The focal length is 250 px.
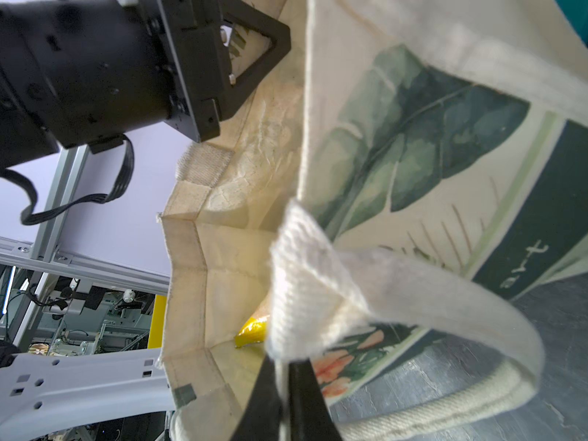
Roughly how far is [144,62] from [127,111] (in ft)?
0.078

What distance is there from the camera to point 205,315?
23.3cm

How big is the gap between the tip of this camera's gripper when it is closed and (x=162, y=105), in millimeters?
127

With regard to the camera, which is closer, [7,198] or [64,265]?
[7,198]

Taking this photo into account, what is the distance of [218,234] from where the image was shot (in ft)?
0.772

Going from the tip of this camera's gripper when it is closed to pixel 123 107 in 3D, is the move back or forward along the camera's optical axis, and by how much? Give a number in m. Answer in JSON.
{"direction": "forward", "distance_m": 0.021}

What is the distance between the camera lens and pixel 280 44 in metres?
0.169

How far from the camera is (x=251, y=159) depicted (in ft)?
0.680

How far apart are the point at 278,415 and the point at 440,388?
0.253 meters

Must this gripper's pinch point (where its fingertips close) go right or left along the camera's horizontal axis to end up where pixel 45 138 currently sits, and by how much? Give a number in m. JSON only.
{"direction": "left", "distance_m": 0.106}

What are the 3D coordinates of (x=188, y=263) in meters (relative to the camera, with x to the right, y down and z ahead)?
(-0.097, 0.037, 0.226)

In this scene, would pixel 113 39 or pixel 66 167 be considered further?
pixel 66 167

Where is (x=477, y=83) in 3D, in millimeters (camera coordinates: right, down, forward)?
(57, -40, 78)

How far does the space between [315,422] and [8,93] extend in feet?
0.493

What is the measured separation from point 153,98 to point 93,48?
2.8cm

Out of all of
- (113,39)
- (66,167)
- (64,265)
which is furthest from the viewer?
(64,265)

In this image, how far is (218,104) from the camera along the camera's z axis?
0.124 meters

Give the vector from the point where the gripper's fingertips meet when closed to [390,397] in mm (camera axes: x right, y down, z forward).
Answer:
(108, 131, 182)

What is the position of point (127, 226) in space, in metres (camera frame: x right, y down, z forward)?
(-0.354, 0.012, 0.512)

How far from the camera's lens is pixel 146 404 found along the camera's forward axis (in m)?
0.258

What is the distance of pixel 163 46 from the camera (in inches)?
4.19

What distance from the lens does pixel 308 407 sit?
64 millimetres

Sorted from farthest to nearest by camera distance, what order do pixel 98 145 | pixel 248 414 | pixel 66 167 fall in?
1. pixel 66 167
2. pixel 98 145
3. pixel 248 414

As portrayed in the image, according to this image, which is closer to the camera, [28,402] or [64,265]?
[28,402]

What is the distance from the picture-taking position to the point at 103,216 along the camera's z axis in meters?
0.481

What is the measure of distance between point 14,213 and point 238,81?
0.533 metres

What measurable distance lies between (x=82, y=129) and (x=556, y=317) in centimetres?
33.8
